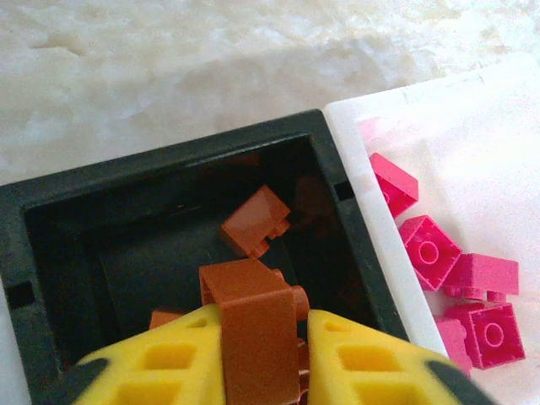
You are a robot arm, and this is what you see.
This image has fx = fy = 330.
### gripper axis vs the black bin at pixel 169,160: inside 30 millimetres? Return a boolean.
false

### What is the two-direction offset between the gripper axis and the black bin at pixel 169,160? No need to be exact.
3 centimetres left and 4 centimetres up

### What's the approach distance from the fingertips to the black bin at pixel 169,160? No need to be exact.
4 centimetres

